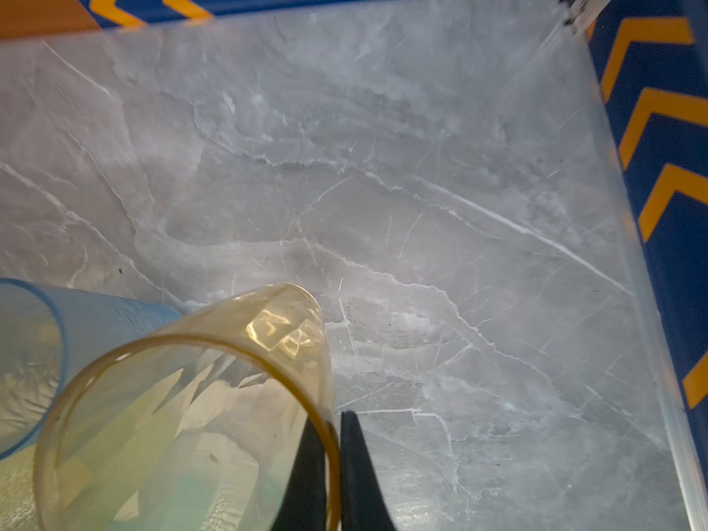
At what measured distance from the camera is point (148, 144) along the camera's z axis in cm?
30.3

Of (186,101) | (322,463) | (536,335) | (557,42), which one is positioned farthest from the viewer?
(557,42)

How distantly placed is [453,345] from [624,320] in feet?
0.536

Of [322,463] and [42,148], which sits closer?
[322,463]

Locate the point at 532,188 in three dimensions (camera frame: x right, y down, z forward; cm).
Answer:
(18.0, -7.4, 31.1)

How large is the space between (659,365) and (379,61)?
0.392 metres

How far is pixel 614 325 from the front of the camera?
0.965 feet

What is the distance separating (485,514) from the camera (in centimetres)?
26.8

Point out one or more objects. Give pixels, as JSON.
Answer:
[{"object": "tall yellow glass", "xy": [181, 414]}]

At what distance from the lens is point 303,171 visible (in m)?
0.305

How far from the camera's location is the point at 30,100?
0.305 metres

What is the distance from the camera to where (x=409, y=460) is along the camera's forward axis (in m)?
0.271

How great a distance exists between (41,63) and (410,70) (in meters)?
0.415

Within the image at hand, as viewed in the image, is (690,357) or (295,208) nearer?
(295,208)

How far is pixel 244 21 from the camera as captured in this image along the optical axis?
0.328 meters

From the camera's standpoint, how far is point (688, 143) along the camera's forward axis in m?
0.303

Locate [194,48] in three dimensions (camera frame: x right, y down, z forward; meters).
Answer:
(-0.181, -0.229, 0.320)

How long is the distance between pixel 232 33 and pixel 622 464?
55.5 centimetres
